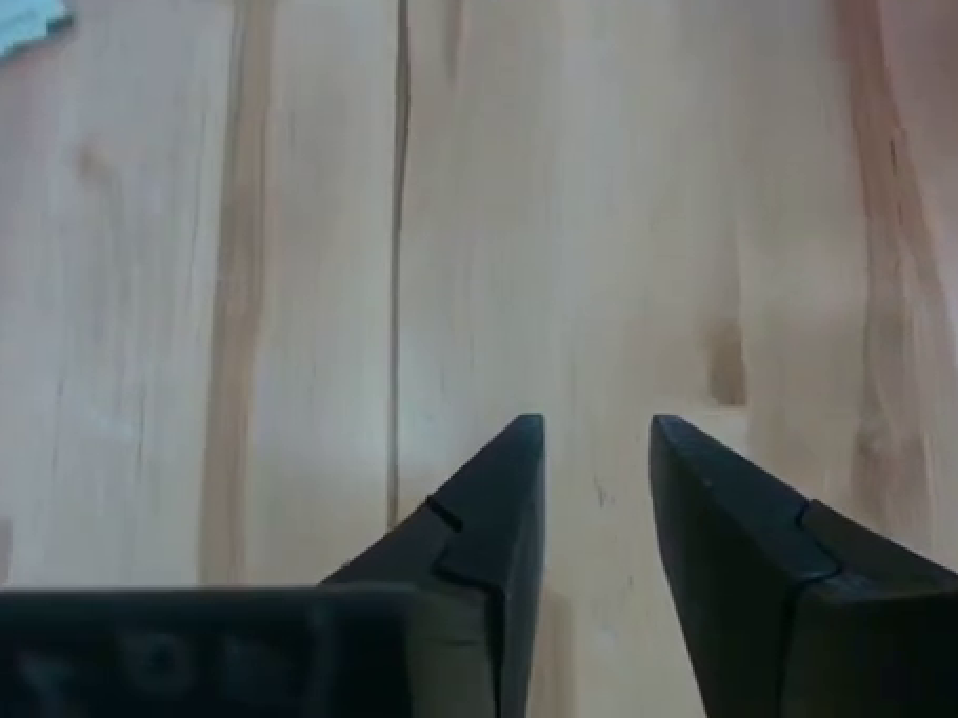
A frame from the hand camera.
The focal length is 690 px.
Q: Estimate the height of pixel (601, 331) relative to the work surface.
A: It's 0 mm up.
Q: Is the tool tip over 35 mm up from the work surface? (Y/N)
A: Y
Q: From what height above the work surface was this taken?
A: The camera is at 167 mm.
